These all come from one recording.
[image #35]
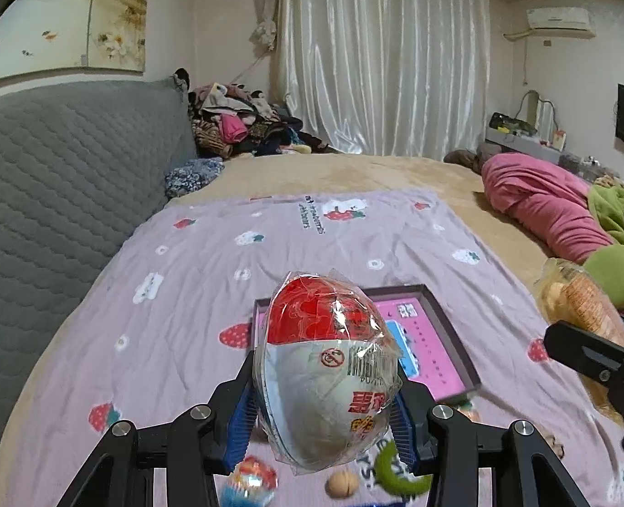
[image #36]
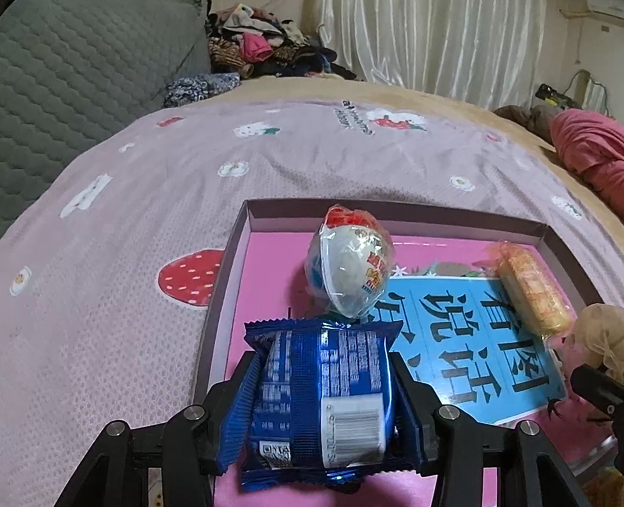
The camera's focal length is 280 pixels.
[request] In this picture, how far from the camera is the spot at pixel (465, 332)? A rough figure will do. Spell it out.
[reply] sixteen centimetres
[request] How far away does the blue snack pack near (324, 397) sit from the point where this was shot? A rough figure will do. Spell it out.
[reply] nine centimetres
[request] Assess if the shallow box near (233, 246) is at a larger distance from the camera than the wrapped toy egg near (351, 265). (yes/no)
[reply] yes
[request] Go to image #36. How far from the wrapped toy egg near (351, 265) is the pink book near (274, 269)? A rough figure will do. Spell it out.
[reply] seven centimetres
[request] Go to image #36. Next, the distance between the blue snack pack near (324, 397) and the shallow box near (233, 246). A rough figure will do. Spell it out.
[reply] twelve centimetres
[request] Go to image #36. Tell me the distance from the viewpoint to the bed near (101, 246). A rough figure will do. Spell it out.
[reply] twenty-one centimetres
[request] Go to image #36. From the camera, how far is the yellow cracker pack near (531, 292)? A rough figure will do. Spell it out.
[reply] sixteen centimetres
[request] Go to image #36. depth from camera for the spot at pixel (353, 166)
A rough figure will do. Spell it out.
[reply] thirty-one centimetres
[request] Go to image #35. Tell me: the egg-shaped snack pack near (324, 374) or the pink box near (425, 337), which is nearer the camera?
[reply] the egg-shaped snack pack
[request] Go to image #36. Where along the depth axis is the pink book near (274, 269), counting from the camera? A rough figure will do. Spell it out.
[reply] twenty centimetres
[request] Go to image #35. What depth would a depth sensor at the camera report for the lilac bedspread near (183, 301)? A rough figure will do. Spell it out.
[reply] forty-nine centimetres
